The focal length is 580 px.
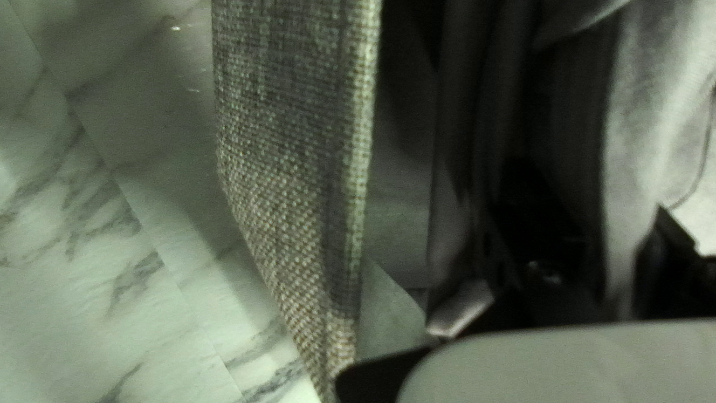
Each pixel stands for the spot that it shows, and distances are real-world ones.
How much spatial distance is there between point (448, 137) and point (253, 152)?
0.158 ft

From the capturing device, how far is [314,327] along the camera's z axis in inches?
5.16

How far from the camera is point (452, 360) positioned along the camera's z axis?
0.076 m

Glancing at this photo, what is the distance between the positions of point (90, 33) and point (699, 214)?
0.226m

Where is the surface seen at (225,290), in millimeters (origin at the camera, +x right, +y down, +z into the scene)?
(-56, 37, 240)

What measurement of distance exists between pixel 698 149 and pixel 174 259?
19.3 centimetres

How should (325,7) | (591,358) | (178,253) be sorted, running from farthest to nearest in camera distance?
(178,253) > (325,7) > (591,358)

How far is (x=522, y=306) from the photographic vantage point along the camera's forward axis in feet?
0.351

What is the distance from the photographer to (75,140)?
21.7 cm

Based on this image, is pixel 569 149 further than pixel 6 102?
No

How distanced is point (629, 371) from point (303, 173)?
73 mm

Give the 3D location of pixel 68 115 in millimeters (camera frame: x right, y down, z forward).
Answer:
(-110, -33, 215)

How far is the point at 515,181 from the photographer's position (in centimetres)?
14.1

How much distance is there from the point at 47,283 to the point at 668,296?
21.4cm

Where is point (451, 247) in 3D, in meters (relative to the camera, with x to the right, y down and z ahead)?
(0.023, 0.012, 0.150)

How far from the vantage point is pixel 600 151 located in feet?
0.397

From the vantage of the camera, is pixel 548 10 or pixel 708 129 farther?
pixel 708 129

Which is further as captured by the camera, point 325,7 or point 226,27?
point 226,27

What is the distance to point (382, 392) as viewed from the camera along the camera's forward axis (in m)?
0.096

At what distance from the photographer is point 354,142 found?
108mm

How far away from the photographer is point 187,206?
0.755 feet

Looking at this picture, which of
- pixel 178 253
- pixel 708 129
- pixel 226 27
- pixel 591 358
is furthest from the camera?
pixel 178 253

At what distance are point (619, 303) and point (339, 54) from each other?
82 mm
